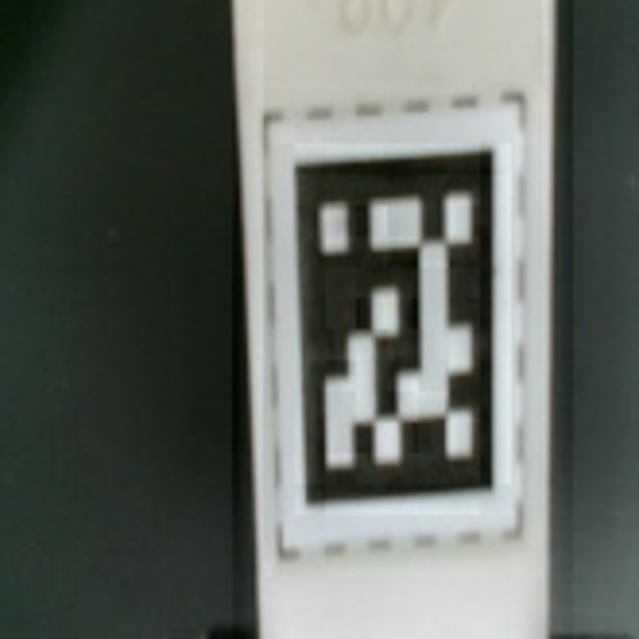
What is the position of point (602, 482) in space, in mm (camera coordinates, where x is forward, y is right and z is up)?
(104, 50, -16)

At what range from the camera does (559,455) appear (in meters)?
0.104

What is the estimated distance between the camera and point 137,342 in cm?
10.4

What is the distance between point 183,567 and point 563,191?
0.074m

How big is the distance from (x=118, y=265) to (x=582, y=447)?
8.1 cm

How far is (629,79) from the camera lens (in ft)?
0.319

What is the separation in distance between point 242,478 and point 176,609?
1.8cm

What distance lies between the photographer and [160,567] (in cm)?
10.7

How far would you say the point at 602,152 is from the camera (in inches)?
3.89

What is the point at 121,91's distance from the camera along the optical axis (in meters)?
0.100

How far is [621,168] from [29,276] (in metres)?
0.097

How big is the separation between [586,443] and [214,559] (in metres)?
0.066

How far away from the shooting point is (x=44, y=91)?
101 millimetres

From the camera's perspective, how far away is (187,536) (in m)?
0.106

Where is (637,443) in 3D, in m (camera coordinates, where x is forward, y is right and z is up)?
(0.103, 0.055, -0.012)

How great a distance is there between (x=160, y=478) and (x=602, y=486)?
0.076 meters

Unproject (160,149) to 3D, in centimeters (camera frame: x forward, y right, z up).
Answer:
(10.1, -2.5, 1.5)

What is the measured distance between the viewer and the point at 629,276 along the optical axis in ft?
0.327
